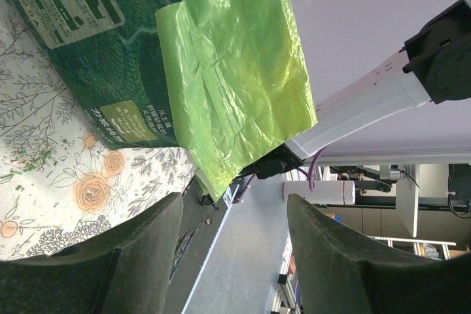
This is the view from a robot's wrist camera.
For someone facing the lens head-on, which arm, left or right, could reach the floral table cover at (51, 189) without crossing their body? Right.
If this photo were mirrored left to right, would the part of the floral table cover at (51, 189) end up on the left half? No.
